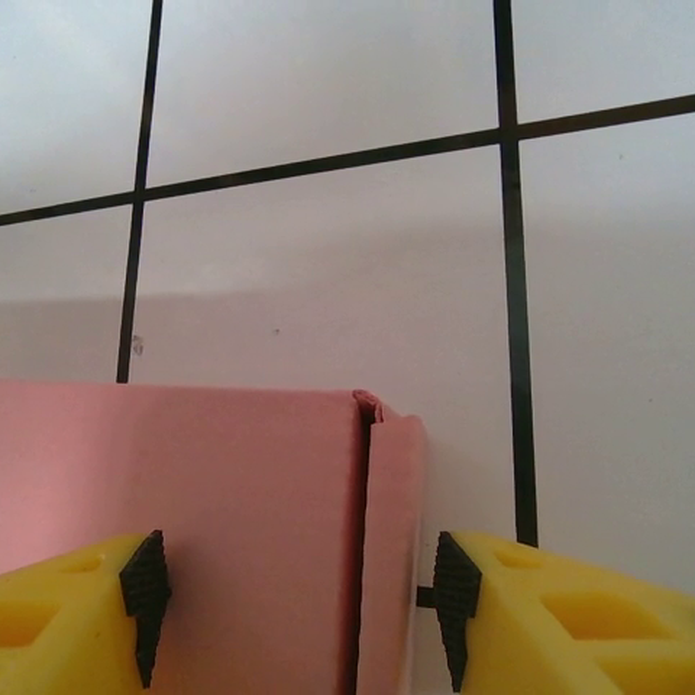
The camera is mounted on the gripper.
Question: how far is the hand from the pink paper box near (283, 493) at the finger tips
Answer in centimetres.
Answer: 1.3 centimetres.

